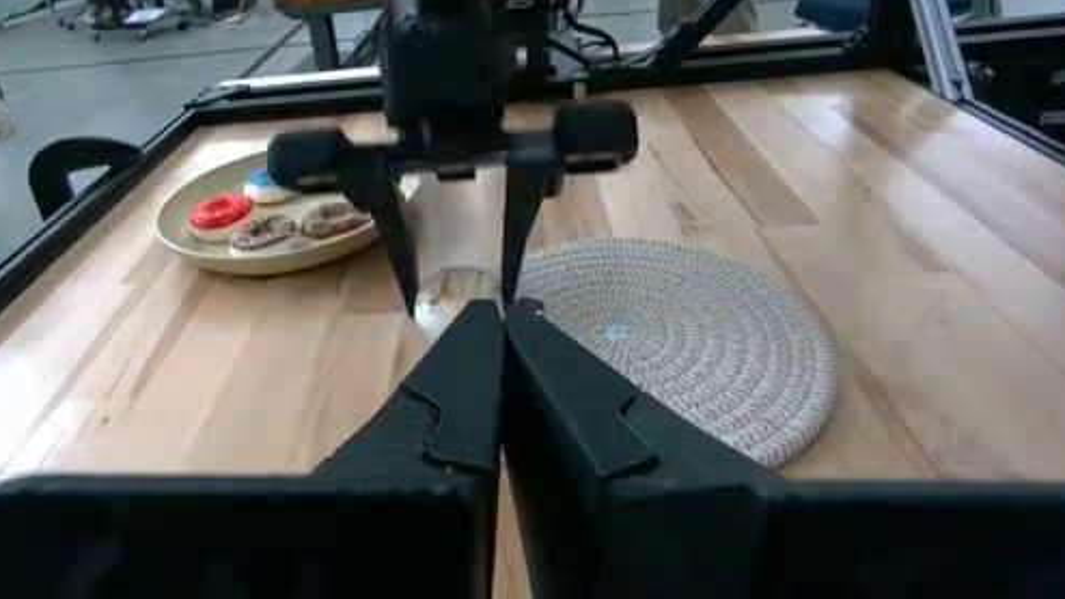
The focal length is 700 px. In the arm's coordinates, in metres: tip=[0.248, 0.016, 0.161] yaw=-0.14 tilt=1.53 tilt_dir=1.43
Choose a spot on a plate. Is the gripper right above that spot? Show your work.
Plate: pixel (302, 253)
Going straight down, the gripper lands: below the image
Gap right in the image ≈ -0.120 m
Gap up in the image ≈ 0.320 m
Image right, in the arm's axes = (cos(yaw), sin(yaw)) = (cos(-0.14), sin(-0.14)) = (0.990, -0.140)
Image up, in the arm's axes = (-sin(yaw), cos(yaw)) = (0.140, 0.990)
Move = gap right * image right + gap up * image up = -0.120 * (0.990, -0.140) + 0.320 * (0.140, 0.990) = (-0.074, 0.334) m
New position = tip + move = (0.248, 0.016) + (-0.074, 0.334) = (0.174, 0.350) m
Length of the move = sqrt((-0.074)^2 + 0.334^2) = 0.342 m
Lined up (within 0.02 m)? 0.342 >= 0.02, so no
